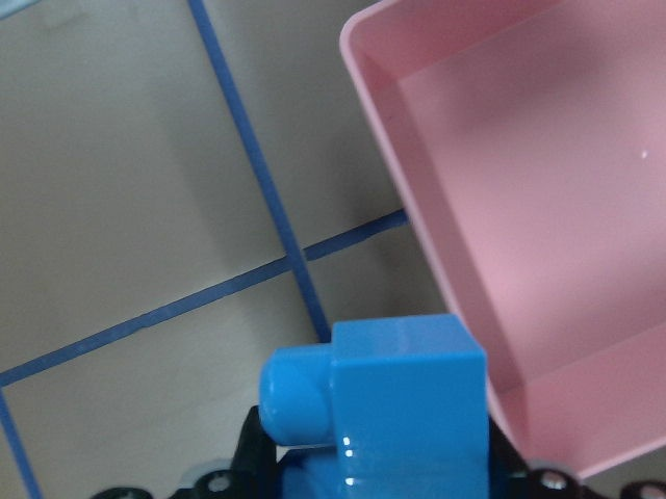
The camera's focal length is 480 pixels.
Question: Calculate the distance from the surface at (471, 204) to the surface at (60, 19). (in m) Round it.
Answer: 0.32 metres.

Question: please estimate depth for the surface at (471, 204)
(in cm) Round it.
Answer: 33 centimetres.

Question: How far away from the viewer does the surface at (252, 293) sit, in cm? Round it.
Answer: 34 centimetres.

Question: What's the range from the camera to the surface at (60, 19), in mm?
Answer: 344 millimetres.

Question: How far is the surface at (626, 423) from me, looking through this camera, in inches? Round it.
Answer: 9 inches.

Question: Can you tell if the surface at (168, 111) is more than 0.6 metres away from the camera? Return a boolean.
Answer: False

